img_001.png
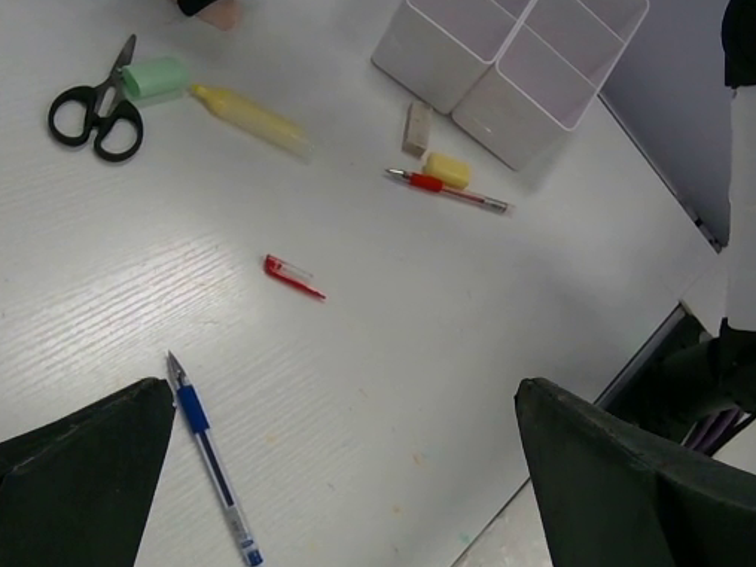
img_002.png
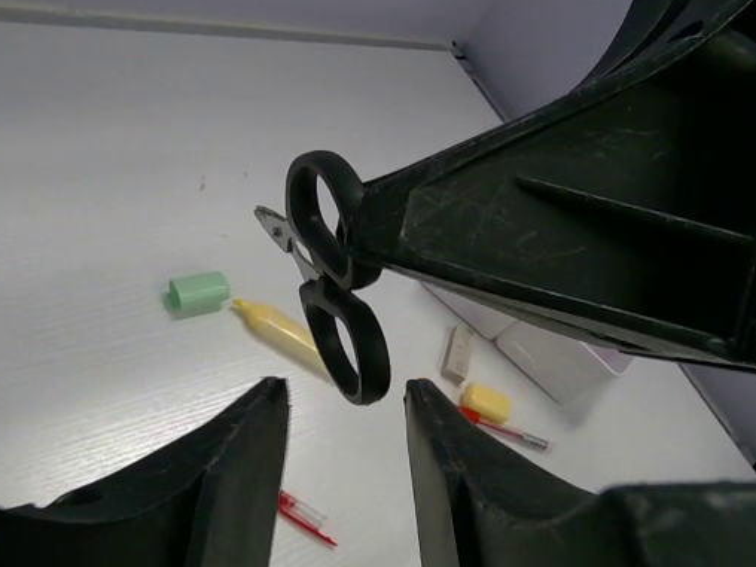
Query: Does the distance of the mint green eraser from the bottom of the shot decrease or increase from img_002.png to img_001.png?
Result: increase
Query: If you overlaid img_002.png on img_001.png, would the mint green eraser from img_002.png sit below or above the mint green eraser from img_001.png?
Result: below
